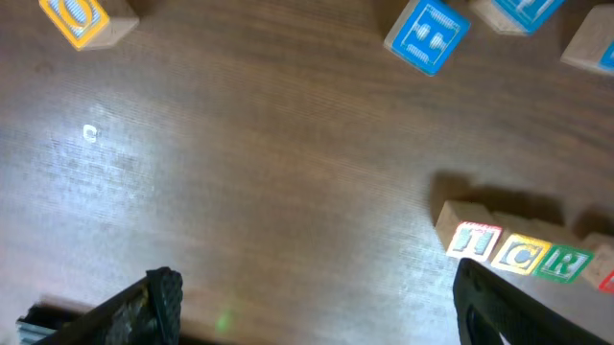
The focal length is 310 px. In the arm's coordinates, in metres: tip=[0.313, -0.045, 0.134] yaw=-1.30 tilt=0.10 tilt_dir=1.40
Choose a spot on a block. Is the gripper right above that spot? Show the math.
Block: at (94, 22)
Where the gripper would land: (324, 140)
Offset right in the picture ≈ -0.132 m
Offset up in the picture ≈ 0.077 m
Picture right, in the arm's axes = (cos(yaw), sin(yaw)) = (cos(-1.30), sin(-1.30)) = (0.267, -0.964)
Picture up, in the arm's axes = (-sin(yaw), cos(yaw)) = (0.964, 0.267)
Move = offset right · picture right + offset up · picture up = -0.132 · (0.267, -0.964) + 0.077 · (0.964, 0.267) = (0.039, 0.148) m
Target = tip + move = (0.313, -0.045) + (0.039, 0.148) = (0.352, 0.103) m
Distance to move = √(0.039² + 0.148²) = 0.153 m
Lined up (within 0.02 m)? 0.153 ≥ 0.02, so no
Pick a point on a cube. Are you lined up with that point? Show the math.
Cube: at (589, 52)
Where the gripper would land: (324, 140)
Offset right in the picture ≈ 0.145 m
Offset up in the picture ≈ 0.063 m
Picture right, in the arm's axes = (cos(yaw), sin(yaw)) = (cos(-1.30), sin(-1.30)) = (0.267, -0.964)
Picture up, in the arm's axes = (-sin(yaw), cos(yaw)) = (0.964, 0.267)
Move = offset right · picture right + offset up · picture up = 0.145 · (0.267, -0.964) + 0.063 · (0.964, 0.267) = (0.099, -0.123) m
Target = tip + move = (0.313, -0.045) + (0.099, -0.123) = (0.412, -0.168) m
Distance to move = √(0.099² + (-0.123)²) = 0.158 m
Lined up (within 0.02 m)? 0.158 ≥ 0.02, so no
